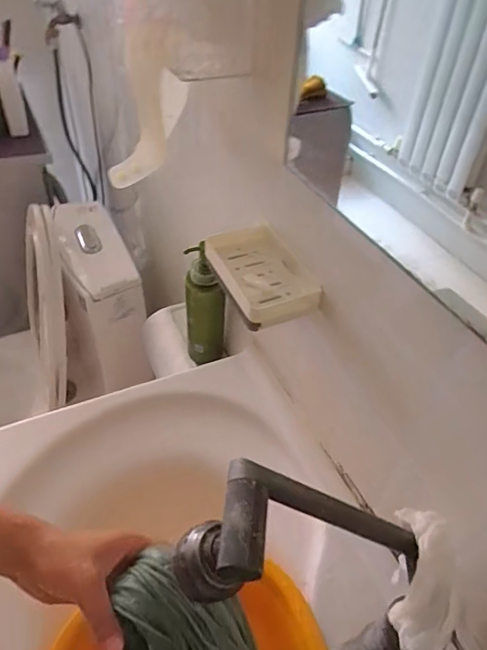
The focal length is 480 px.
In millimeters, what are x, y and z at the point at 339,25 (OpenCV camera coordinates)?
(473, -1469, 2358)

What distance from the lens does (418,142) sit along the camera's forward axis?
7.728ft

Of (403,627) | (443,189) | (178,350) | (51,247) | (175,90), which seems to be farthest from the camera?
(443,189)

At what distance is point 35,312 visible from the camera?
1.25 meters

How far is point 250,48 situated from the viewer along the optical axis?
0.48 meters

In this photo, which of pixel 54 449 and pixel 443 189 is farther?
pixel 443 189

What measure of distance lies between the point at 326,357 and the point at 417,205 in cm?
190.8

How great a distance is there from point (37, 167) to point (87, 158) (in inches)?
17.46

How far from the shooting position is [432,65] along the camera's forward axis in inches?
88.75

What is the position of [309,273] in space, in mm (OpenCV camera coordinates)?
(76, -59, 554)

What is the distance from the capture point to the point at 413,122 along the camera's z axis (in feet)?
7.74

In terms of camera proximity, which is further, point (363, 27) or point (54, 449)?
point (363, 27)

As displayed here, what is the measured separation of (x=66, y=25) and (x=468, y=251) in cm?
199.5

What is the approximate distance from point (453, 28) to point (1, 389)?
231.8cm

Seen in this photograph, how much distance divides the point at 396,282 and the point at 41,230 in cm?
80.3

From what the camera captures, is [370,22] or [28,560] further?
[370,22]

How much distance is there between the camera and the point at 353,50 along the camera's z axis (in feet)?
7.87

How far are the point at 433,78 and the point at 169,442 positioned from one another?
7.612ft

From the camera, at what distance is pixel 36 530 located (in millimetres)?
379

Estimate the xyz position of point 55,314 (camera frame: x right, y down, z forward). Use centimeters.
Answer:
(-49.2, -2.7, 125.5)

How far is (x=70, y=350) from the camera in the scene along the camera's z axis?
4.727 feet

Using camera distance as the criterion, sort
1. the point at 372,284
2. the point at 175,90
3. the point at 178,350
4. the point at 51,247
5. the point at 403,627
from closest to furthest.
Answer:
the point at 403,627, the point at 175,90, the point at 372,284, the point at 178,350, the point at 51,247

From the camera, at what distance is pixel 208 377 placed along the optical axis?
702 millimetres
